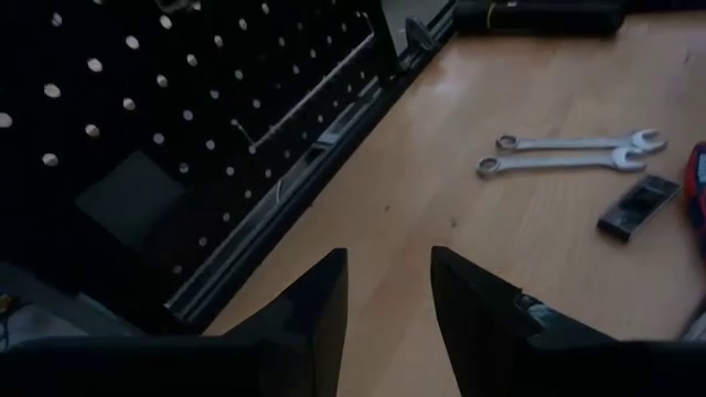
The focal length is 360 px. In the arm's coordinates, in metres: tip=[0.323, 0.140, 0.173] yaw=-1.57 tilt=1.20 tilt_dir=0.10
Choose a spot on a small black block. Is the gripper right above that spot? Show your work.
Small black block: pixel (638, 206)
Spot straight below the gripper: below the image
Gap right in the image ≈ 0.175 m
Gap up in the image ≈ 0.133 m
Image right, in the arm's axes = (cos(yaw), sin(yaw)) = (cos(-1.57), sin(-1.57)) = (0.001, -1.000)
Image up, in the arm's axes = (-sin(yaw), cos(yaw)) = (1.000, 0.001)
Move = gap right * image right + gap up * image up = 0.175 * (0.001, -1.000) + 0.133 * (1.000, 0.001) = (0.133, -0.175) m
Goal = tip + move = (0.323, 0.140) + (0.133, -0.175) = (0.456, -0.035) m
Length of the move = sqrt(0.133^2 + (-0.175)^2) = 0.220 m
Lined up (within 0.02 m)? 0.220 >= 0.02, so no
